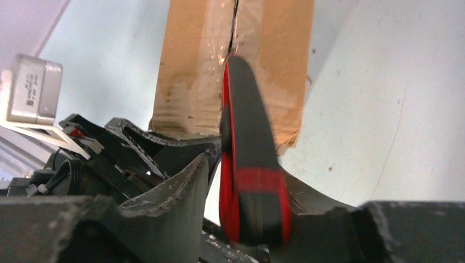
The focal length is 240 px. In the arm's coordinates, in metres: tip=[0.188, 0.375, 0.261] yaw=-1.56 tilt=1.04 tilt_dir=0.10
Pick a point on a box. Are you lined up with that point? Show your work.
Box: at (268, 24)
Spot straight below the gripper: (258, 163)
Error right in the image ~ 0.025 m
Error up in the image ~ 0.116 m
Image right, in the arm's axes = (cos(yaw), sin(yaw)) = (cos(-1.56), sin(-1.56)) = (0.011, -1.000)
Image up, in the arm's axes = (-sin(yaw), cos(yaw)) = (1.000, 0.011)
Move = error right * image right + error up * image up = 0.025 * (0.011, -1.000) + 0.116 * (1.000, 0.011) = (0.116, -0.024) m
Target = tip + move = (0.188, 0.375) + (0.116, -0.024) = (0.304, 0.351) m
Distance to move = sqrt(0.116**2 + (-0.024)**2) = 0.118 m
Lined up (within 0.02 m)? 0.118 >= 0.02, so no
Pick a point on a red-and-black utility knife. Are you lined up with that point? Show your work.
Red-and-black utility knife: at (254, 194)
Spot straight below the gripper: (258, 163)
Error right in the image ~ 0.019 m
Error up in the image ~ -0.014 m
Image right, in the arm's axes = (cos(yaw), sin(yaw)) = (cos(-1.56), sin(-1.56)) = (0.011, -1.000)
Image up, in the arm's axes = (-sin(yaw), cos(yaw)) = (1.000, 0.011)
Move = error right * image right + error up * image up = 0.019 * (0.011, -1.000) + (-0.014) * (1.000, 0.011) = (-0.014, -0.019) m
Target = tip + move = (0.188, 0.375) + (-0.014, -0.019) = (0.174, 0.356) m
Distance to move = sqrt((-0.014)**2 + (-0.019)**2) = 0.024 m
Lined up (within 0.02 m)? 0.024 >= 0.02, so no
